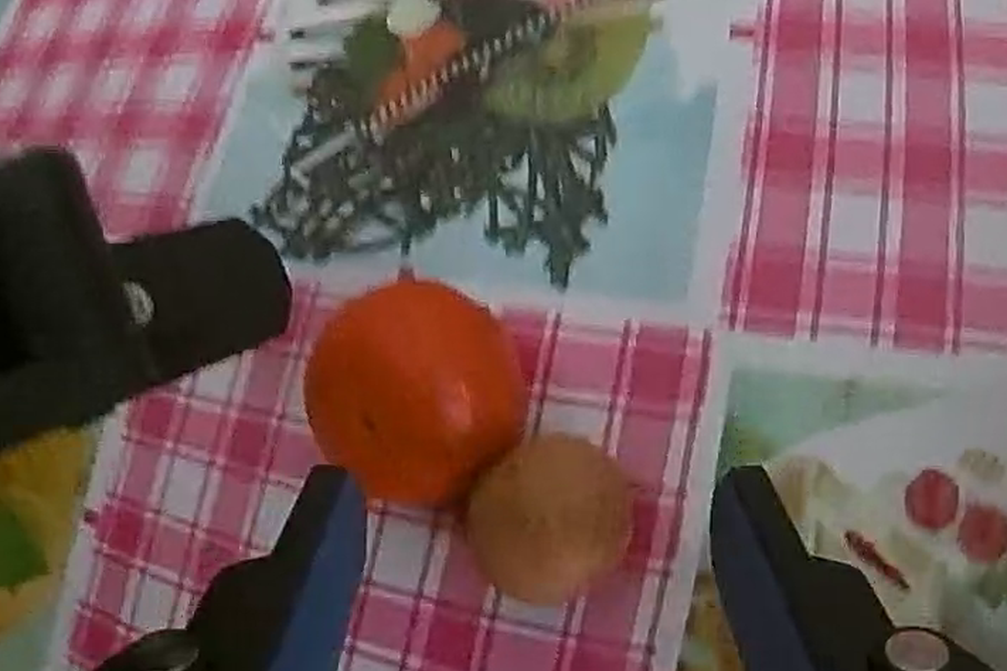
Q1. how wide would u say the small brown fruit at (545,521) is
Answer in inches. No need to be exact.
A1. My estimate is 1 inch.

